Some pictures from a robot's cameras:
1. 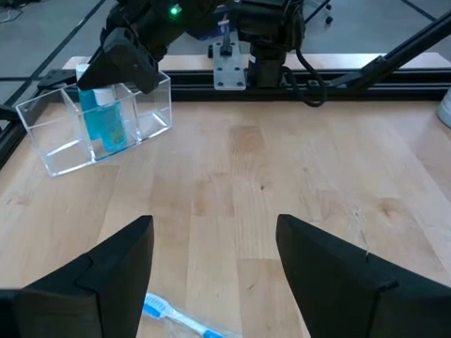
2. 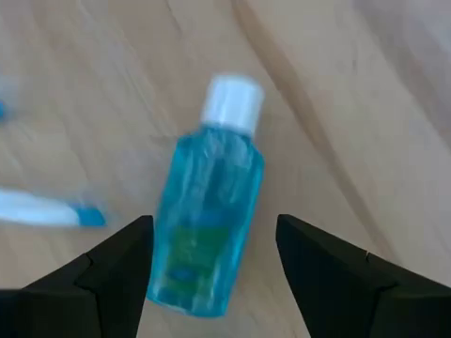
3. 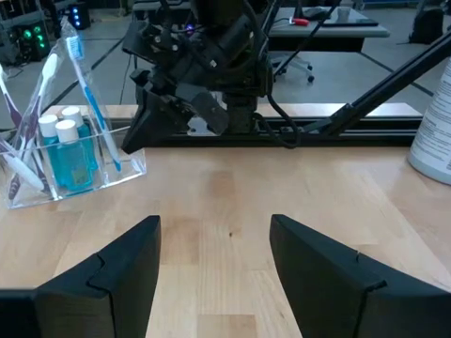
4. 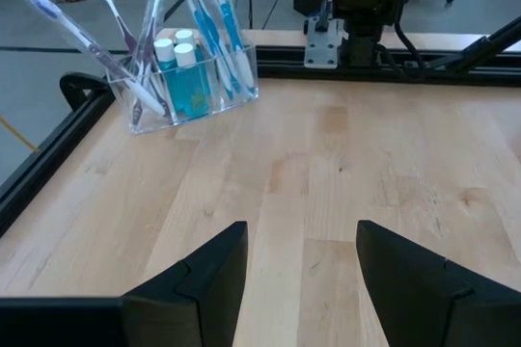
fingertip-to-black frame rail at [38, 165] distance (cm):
36.5
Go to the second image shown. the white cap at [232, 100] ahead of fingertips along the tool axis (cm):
3.1
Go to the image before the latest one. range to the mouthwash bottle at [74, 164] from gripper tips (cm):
31.4
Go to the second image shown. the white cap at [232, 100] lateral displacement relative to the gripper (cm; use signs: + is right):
0.9
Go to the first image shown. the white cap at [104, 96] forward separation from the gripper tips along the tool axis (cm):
27.5
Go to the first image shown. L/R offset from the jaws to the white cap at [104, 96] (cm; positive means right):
-10.8
